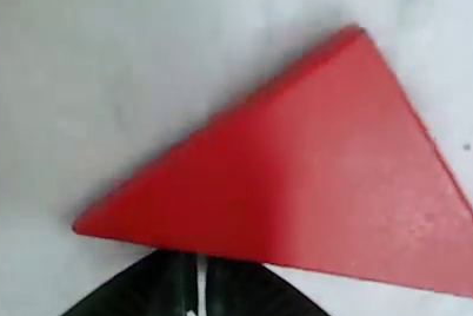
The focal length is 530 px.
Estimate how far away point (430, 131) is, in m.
0.11
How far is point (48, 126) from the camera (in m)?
0.11
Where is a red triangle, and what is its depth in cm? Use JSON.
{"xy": [321, 175], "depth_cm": 10.8}
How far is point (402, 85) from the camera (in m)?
0.10
